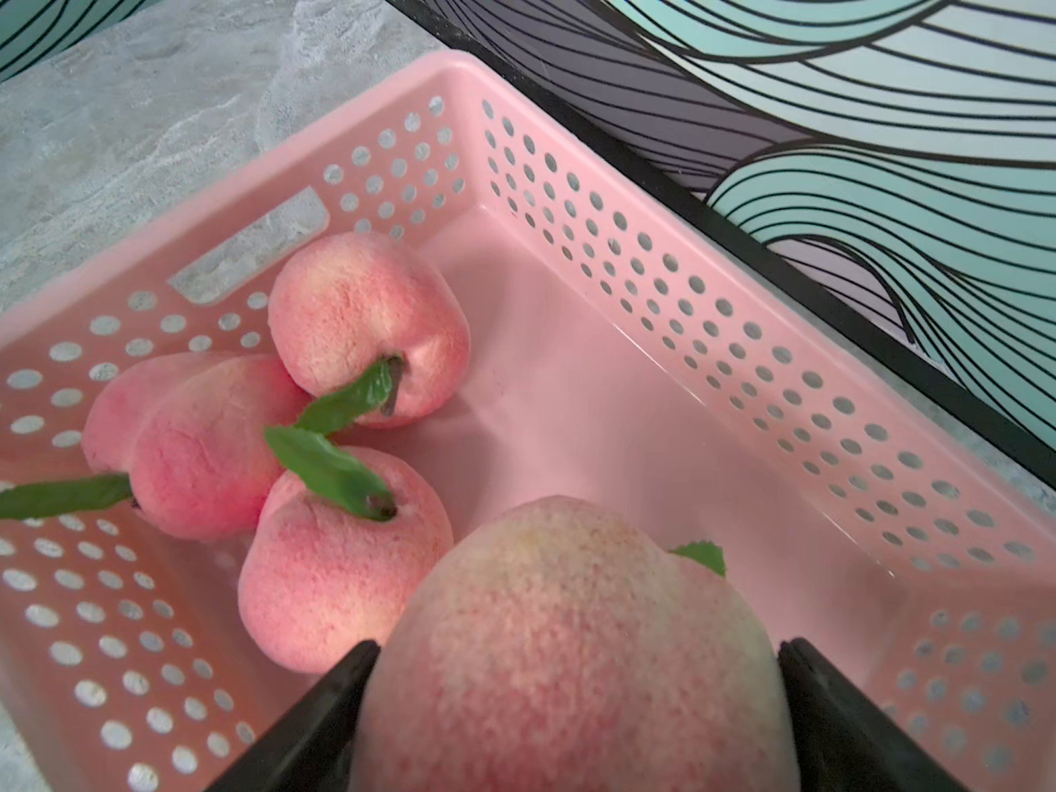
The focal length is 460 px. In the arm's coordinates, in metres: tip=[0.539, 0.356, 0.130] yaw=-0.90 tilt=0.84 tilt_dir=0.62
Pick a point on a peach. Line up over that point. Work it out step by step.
Peach: at (574, 684)
Spot straight below the gripper: (569, 665)
Error right in the picture ≈ -0.001 m
Error up in the picture ≈ 0.002 m
Picture right, in the arm's axes = (cos(yaw), sin(yaw)) = (cos(-0.90), sin(-0.90)) = (0.622, -0.783)
Picture up, in the arm's axes = (-sin(yaw), cos(yaw)) = (0.783, 0.622)
Move = error right × picture right + error up × picture up = -0.001 × (0.622, -0.783) + 0.002 × (0.783, 0.622) = (0.001, 0.002) m
New position = tip + move = (0.539, 0.356) + (0.001, 0.002) = (0.540, 0.358) m
Distance to move = √(0.001² + 0.002²) = 0.002 m
Lined up before the move (within 0.02 m)? 0.002 < 0.02, so yes
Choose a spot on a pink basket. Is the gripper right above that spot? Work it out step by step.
Pink basket: at (656, 392)
Spot straight below the gripper: (569, 665)
Error right in the picture ≈ 0.053 m
Error up in the picture ≈ 0.110 m
Picture right, in the arm's axes = (cos(yaw), sin(yaw)) = (cos(-0.90), sin(-0.90)) = (0.622, -0.783)
Picture up, in the arm's axes = (-sin(yaw), cos(yaw)) = (0.783, 0.622)
Move = error right × picture right + error up × picture up = 0.053 × (0.622, -0.783) + 0.110 × (0.783, 0.622) = (0.119, 0.027) m
New position = tip + move = (0.539, 0.356) + (0.119, 0.027) = (0.658, 0.383) m
Distance to move = √(0.119² + 0.027²) = 0.122 m
Lined up (within 0.02 m)? 0.122 ≥ 0.02, so no
